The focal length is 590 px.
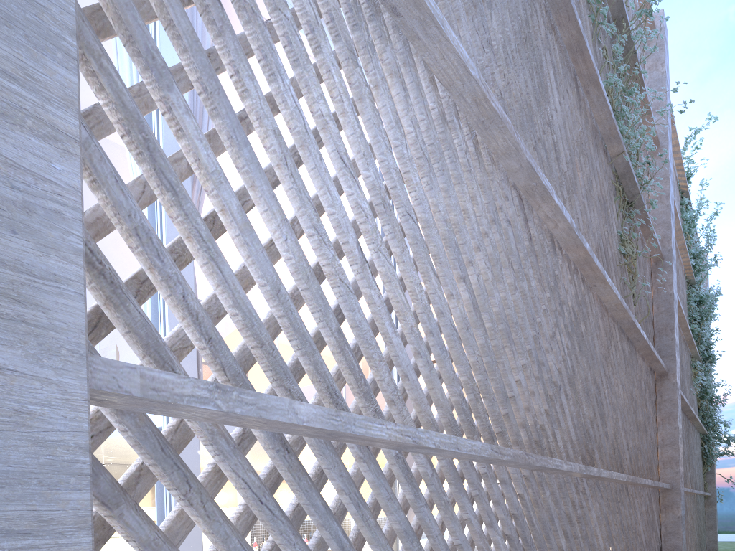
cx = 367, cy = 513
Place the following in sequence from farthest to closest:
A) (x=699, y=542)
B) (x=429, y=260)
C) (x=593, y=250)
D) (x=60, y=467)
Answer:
(x=699, y=542)
(x=593, y=250)
(x=429, y=260)
(x=60, y=467)

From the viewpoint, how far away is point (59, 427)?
414 millimetres

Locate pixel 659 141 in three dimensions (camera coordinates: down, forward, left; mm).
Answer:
(-2550, 4056, -2009)

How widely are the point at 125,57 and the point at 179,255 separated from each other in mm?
3418

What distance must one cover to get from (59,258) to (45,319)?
48mm

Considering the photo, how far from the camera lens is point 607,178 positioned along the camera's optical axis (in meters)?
2.85

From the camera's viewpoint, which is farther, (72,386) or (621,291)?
(621,291)

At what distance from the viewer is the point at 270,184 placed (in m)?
0.81

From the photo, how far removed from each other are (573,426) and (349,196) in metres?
1.47

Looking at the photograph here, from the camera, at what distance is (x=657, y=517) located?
4.03 m

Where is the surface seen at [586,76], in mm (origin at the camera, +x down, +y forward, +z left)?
(-1709, 2311, -858)

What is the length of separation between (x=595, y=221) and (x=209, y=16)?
234cm

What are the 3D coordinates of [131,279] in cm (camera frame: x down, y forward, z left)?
(-28, 70, 28)

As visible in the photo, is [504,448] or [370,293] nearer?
[370,293]

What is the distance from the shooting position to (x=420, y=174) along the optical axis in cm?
124

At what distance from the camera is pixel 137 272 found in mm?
705

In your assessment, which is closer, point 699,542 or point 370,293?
point 370,293

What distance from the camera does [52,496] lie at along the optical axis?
408 millimetres

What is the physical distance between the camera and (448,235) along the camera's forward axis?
131 cm

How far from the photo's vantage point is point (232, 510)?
534cm

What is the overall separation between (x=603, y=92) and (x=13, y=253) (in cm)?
280

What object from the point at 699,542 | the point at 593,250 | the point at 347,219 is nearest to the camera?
the point at 347,219

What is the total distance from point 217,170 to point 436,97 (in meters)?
0.79
